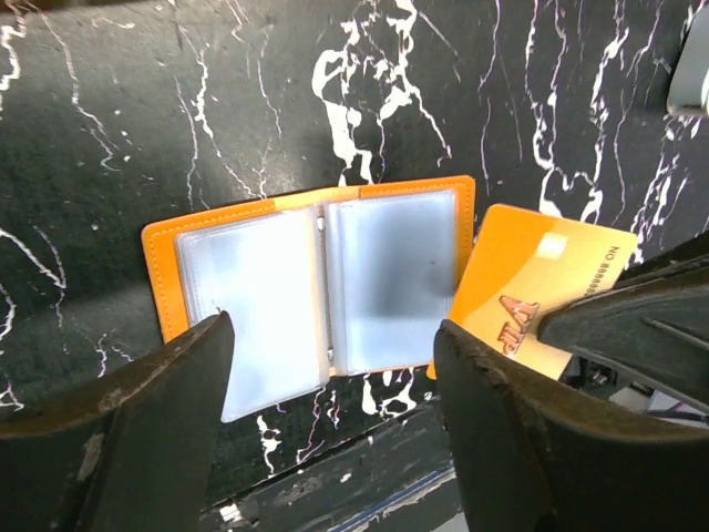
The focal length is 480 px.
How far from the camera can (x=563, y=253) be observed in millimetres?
176

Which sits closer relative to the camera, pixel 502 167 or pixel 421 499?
pixel 502 167

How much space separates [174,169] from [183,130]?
16 mm

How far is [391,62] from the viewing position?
224 millimetres

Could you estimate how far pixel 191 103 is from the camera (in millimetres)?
185

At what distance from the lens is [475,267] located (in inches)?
7.50

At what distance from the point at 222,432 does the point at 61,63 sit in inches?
7.02

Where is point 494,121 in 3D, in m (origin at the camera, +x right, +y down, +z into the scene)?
(0.077, -0.080, 0.268)

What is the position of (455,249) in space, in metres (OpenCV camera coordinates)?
(0.052, -0.008, 0.248)

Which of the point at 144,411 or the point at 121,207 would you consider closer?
the point at 144,411

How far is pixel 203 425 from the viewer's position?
12.7 cm

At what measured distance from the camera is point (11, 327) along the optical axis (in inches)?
6.96

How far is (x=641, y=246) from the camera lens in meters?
0.389

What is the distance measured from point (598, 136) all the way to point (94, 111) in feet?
0.970

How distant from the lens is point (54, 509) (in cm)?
6.0

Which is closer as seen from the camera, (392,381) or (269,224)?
(269,224)

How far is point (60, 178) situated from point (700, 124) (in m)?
0.435
